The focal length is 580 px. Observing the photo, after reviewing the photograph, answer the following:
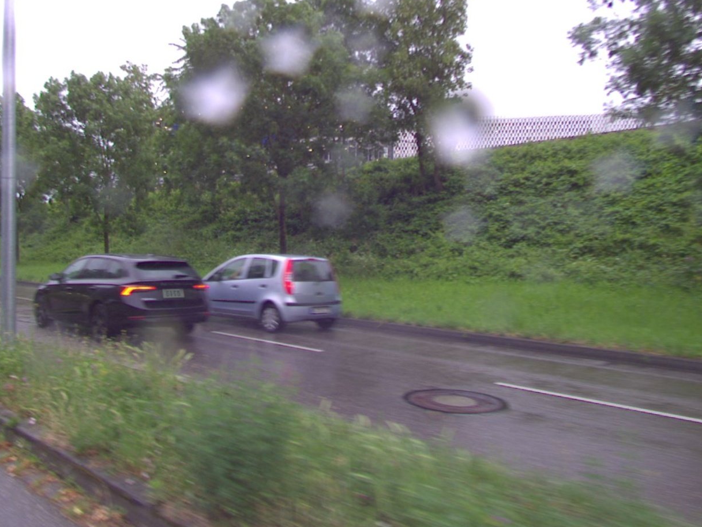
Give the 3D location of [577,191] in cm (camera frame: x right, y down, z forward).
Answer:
(854, -266, 2235)

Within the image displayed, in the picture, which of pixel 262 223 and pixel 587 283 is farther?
pixel 262 223

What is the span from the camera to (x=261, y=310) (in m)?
11.2

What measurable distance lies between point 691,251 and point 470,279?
19.0 ft

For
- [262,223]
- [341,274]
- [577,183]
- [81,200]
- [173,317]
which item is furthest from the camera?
[262,223]

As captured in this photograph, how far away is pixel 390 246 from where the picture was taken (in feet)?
79.8

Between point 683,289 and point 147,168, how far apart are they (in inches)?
1066

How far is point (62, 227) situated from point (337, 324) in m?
50.3

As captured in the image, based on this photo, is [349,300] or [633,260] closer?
[349,300]

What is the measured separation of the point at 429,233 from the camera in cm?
2373

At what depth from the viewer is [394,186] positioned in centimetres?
2855

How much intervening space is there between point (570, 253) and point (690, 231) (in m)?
3.29

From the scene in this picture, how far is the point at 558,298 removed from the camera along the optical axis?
46.0 feet

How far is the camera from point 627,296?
46.7 feet

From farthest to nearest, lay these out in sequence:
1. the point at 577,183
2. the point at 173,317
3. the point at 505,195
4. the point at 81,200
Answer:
the point at 81,200 → the point at 505,195 → the point at 577,183 → the point at 173,317

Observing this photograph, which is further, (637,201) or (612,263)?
(637,201)

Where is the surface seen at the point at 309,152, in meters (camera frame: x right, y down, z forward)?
(-1.39, -3.60, 19.06)

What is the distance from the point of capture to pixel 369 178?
106ft

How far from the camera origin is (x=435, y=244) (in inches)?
891

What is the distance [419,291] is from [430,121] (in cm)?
851

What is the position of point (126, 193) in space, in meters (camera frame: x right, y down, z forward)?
(-12.38, -3.71, 30.74)

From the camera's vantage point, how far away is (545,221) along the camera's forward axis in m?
21.3

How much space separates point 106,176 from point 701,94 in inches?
1095
